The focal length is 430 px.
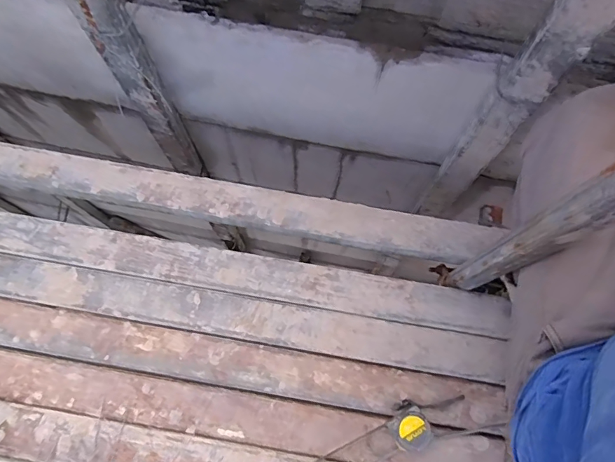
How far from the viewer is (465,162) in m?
0.965

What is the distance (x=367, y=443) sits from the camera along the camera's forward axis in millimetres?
718

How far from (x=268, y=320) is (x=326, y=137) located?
0.508 m

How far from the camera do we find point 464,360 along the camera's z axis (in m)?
0.761

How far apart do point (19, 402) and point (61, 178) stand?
16.27 inches

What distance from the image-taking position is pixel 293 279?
2.622ft

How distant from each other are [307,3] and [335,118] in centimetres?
24.5

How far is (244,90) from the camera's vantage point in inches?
37.10

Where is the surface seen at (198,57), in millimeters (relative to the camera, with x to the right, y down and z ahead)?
(-224, -358, 876)

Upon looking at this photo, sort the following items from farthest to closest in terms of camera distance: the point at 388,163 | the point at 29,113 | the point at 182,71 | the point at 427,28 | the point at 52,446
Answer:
the point at 29,113, the point at 388,163, the point at 182,71, the point at 427,28, the point at 52,446

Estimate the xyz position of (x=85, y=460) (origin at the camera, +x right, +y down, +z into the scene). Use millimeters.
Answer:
(-361, 372, 704)

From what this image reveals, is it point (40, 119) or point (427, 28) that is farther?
point (40, 119)

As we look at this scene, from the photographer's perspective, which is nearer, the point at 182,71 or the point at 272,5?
the point at 272,5

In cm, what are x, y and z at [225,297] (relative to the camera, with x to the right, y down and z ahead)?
(-15.1, 12.3, 79.3)

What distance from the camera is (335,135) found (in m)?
1.051

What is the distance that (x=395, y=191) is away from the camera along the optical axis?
1252 millimetres

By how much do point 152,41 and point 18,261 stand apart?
0.501 metres

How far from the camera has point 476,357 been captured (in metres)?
0.763

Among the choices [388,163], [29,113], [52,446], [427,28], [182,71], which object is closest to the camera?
[52,446]

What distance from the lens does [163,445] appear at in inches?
27.95

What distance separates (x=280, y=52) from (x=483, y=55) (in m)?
0.379

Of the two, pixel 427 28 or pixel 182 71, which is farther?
pixel 182 71

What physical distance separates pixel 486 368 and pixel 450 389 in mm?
78
